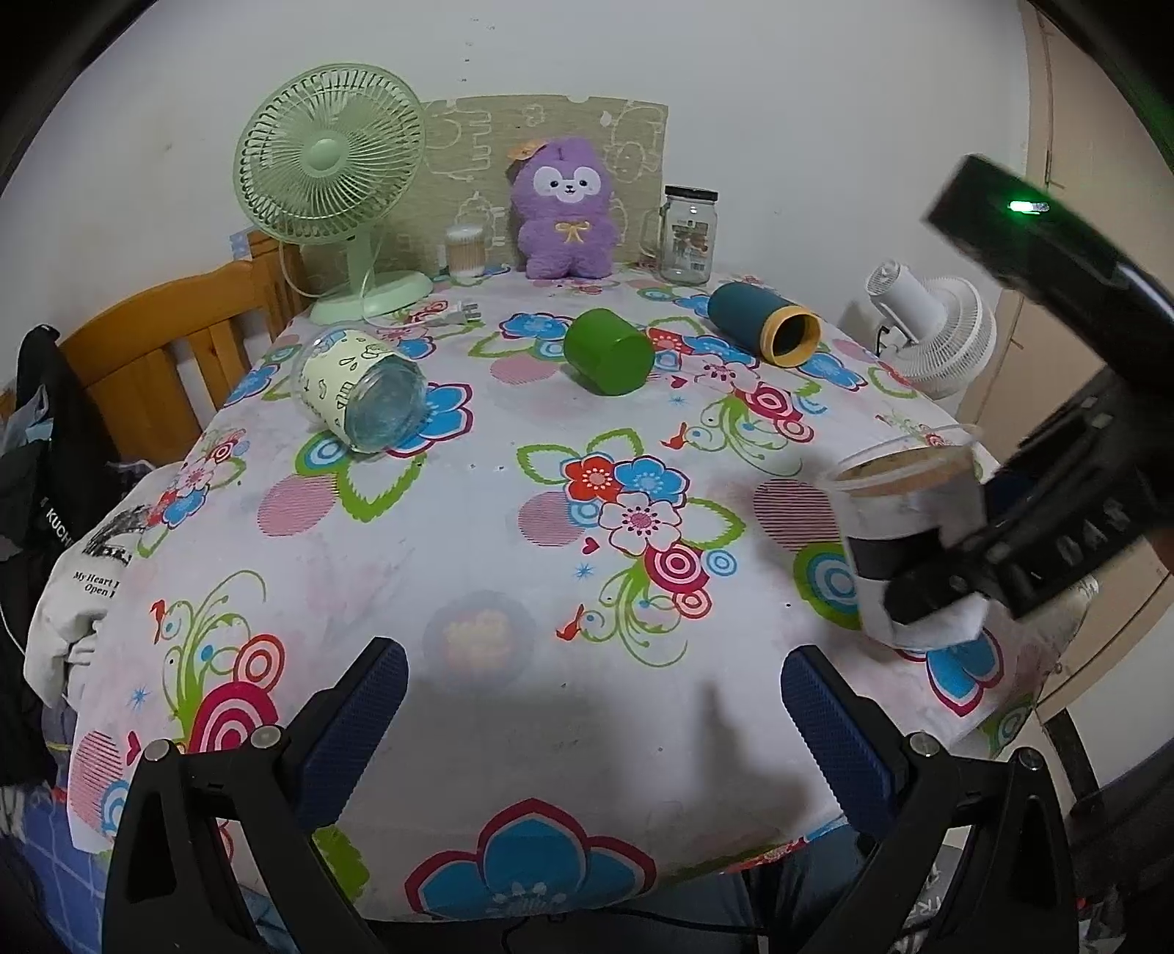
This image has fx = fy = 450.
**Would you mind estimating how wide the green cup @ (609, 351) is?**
6.9 cm.

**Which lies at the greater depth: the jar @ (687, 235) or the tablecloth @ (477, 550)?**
The jar.

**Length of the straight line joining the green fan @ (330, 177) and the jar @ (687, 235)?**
44.1 cm.

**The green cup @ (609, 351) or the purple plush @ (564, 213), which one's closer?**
The green cup.

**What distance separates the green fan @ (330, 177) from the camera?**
30.1 cm.

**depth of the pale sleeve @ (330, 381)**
22.3 cm.

